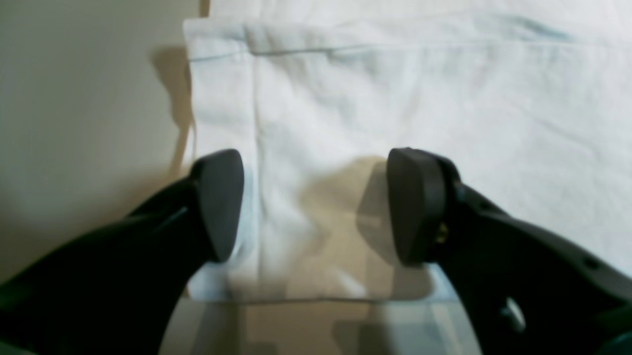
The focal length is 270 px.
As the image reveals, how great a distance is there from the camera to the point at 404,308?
11.4cm

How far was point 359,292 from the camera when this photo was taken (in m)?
0.115

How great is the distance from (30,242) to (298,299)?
0.448 feet

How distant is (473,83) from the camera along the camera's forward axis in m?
0.132

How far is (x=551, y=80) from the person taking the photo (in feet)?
0.418

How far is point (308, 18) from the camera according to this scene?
148mm

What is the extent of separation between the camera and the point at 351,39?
0.130 m

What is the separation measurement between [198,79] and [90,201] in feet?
0.266

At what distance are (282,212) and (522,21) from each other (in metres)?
0.149

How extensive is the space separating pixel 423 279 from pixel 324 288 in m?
0.043

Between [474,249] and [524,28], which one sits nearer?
[474,249]

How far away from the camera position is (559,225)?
0.375ft

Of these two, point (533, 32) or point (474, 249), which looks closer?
point (474, 249)

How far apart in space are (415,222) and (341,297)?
5.7cm

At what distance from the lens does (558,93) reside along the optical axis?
0.126 meters

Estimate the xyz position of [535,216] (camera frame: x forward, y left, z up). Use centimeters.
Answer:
(11.7, -9.4, -1.6)

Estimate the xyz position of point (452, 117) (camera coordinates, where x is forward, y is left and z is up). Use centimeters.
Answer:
(13.1, -6.4, 3.1)

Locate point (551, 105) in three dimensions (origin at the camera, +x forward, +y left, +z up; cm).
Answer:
(12.6, -10.9, 3.5)

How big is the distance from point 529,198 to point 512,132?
0.032 m

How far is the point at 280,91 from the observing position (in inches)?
5.34

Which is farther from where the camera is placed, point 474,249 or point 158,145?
point 158,145
